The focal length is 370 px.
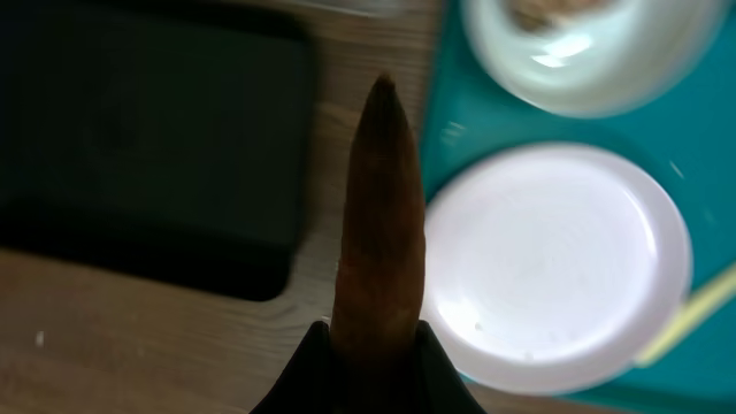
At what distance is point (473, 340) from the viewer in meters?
0.291

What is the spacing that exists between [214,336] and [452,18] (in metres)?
0.309

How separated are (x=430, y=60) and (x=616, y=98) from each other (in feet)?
0.387

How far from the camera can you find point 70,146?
0.927ft

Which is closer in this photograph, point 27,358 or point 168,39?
point 168,39

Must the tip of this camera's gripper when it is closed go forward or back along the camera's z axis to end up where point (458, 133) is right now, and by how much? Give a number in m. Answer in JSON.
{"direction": "forward", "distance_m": 0.161}

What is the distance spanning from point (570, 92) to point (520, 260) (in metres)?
0.120

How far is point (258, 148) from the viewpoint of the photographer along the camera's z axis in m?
0.271

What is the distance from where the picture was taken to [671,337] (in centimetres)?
28.2

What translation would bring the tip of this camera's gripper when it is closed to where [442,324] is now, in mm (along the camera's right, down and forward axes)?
(58, 57, 194)

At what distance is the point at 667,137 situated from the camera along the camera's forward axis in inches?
9.65

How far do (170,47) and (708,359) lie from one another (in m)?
0.461

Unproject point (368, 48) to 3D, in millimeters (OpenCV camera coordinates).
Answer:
(0, -106, 248)

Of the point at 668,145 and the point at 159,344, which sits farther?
the point at 159,344

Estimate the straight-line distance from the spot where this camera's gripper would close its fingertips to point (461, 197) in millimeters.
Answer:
182

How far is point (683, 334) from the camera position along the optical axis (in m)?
0.281

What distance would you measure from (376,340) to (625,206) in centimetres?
24.8

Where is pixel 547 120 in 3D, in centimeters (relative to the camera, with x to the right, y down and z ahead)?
(12.0, -5.9, 24.8)

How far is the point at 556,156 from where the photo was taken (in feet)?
0.801

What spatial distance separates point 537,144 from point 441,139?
6.5 cm

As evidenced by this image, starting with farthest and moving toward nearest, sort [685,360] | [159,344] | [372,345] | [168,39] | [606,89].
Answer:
[159,344], [685,360], [168,39], [606,89], [372,345]

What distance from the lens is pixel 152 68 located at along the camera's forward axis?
262 millimetres

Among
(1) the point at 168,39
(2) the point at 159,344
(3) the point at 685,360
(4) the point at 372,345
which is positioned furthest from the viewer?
(2) the point at 159,344

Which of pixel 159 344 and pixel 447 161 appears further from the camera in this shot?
pixel 159 344

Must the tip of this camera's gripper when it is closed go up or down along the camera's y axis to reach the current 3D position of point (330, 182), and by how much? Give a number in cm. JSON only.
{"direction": "up", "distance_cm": 5.3}

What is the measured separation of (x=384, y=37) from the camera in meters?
0.245

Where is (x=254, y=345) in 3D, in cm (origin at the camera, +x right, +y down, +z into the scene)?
(-9.9, 11.8, 32.1)
